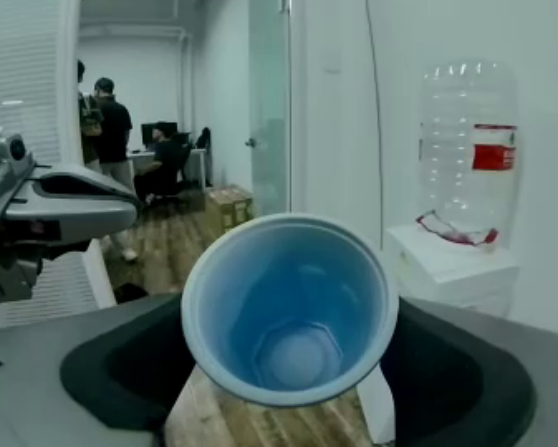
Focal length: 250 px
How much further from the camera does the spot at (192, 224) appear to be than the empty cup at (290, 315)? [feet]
8.9

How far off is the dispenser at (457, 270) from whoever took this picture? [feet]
1.7

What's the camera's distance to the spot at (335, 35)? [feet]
3.1

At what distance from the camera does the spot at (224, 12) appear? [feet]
7.2

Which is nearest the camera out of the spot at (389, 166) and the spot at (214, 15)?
spot at (389, 166)

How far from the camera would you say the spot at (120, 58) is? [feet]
9.9

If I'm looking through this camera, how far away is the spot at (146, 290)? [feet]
5.8

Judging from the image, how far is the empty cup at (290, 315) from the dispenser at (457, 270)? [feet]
1.9

